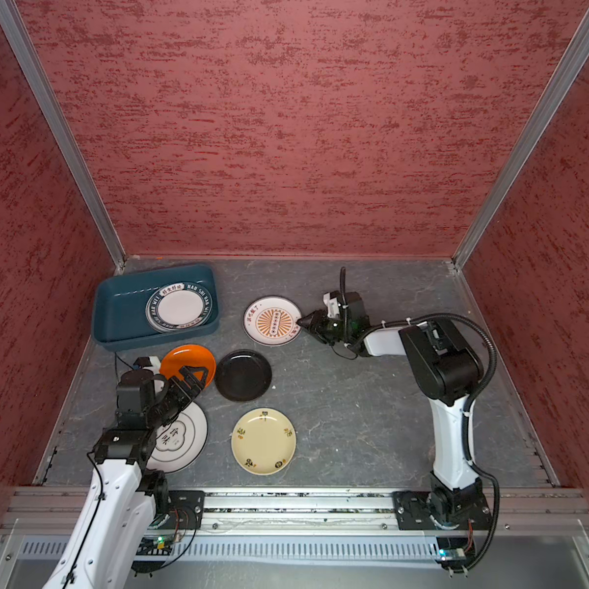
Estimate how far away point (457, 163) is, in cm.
101.5
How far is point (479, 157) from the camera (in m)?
0.999
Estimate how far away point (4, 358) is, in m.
0.738
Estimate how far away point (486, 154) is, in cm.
99.1
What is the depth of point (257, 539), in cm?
72.5
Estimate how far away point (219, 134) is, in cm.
93.5
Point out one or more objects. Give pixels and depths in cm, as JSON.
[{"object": "orange sunburst pattern plate", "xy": [270, 320], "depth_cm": 106.8}, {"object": "pale yellow plate", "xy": [264, 440], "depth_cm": 84.7}, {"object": "green lettered rim plate", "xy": [180, 307], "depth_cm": 107.0}, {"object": "teal plastic bin", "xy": [121, 320], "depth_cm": 106.7}, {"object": "aluminium base rail", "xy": [511, 510], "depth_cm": 77.2}]
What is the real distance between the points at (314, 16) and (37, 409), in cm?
107.6
